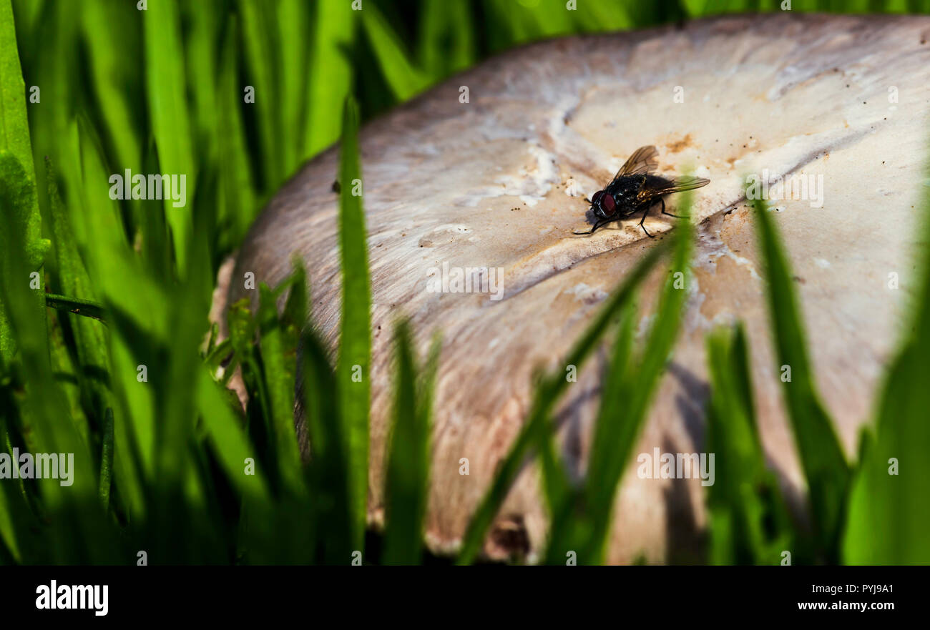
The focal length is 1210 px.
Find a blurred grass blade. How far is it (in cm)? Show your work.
Pixel: (356, 320)
Edges: (349, 101), (360, 548)
Span in the image = √((360 − 349)² + (548 − 101)²) = 447 px
True span ≈ 2.3 cm
Depth = focal length × true span ÷ span in the image = 1210 × 2.3 ÷ 447 = 6.2 cm
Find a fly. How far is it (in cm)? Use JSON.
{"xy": [637, 189], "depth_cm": 7.7}
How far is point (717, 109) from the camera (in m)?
0.09
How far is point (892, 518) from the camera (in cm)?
5.8
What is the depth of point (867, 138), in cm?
7.6
